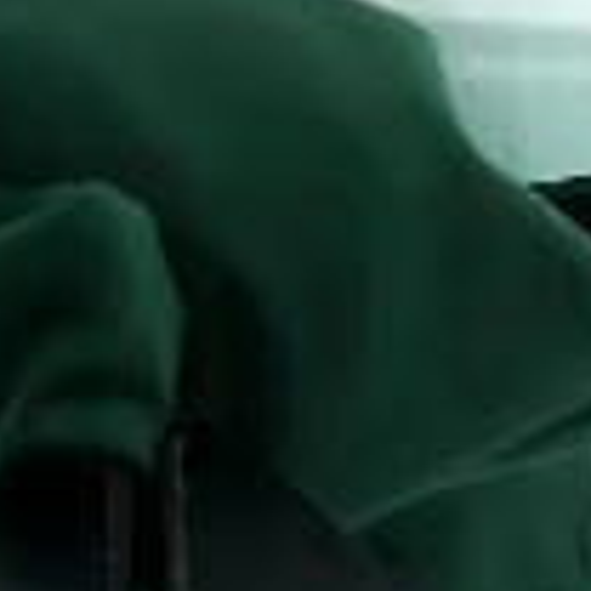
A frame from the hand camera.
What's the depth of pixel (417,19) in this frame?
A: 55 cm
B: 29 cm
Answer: A
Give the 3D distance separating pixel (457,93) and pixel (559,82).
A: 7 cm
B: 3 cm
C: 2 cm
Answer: A
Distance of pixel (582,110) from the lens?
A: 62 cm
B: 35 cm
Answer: A
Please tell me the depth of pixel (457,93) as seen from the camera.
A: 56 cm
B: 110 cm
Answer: A
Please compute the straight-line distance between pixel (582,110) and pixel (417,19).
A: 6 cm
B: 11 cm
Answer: B
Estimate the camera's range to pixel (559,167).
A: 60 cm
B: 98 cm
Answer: A
